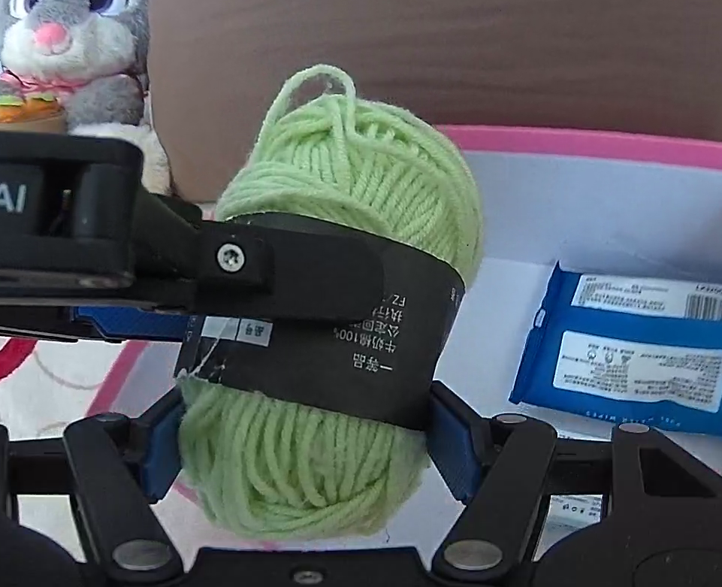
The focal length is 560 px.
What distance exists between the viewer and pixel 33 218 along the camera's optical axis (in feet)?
0.205

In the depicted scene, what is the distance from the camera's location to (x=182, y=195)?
0.517 m

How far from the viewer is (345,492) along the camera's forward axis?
0.371ft

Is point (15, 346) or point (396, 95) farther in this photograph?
point (15, 346)

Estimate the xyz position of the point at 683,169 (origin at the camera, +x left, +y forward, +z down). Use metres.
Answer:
(-0.139, 0.207, -0.051)

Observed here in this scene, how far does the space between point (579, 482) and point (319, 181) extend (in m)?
0.078

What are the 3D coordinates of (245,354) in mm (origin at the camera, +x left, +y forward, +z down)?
(23, 109, 12)

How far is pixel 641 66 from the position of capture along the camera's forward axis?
23.7cm

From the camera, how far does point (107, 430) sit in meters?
0.089

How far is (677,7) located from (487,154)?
12.3 cm

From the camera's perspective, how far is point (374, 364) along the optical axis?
11.1 centimetres

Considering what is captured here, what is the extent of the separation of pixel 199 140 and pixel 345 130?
0.376 metres

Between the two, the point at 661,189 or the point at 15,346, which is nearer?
the point at 661,189

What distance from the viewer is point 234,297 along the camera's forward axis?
10.4cm

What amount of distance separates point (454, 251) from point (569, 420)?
17.4cm

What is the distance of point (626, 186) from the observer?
0.235 metres

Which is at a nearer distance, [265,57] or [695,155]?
[695,155]

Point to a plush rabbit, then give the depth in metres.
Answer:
(72,10), 0.446 metres

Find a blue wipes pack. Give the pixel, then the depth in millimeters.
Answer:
(643, 356), 250 millimeters
